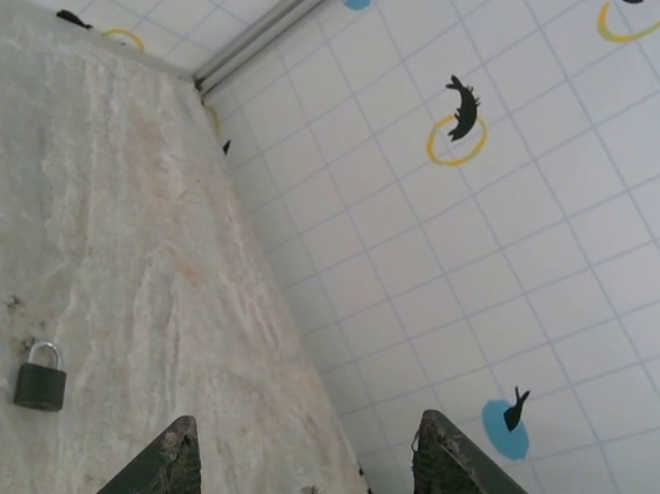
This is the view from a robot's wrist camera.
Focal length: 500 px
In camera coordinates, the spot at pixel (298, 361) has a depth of 654 millimeters.
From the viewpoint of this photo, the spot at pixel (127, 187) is 523 millimeters away.
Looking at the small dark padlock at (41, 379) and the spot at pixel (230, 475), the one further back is the spot at pixel (230, 475).
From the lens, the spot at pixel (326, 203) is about 761 millimeters away.
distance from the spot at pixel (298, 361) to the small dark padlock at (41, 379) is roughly 363 millimeters
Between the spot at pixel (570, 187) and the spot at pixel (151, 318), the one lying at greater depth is the spot at pixel (570, 187).
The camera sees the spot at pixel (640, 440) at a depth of 612 millimeters.
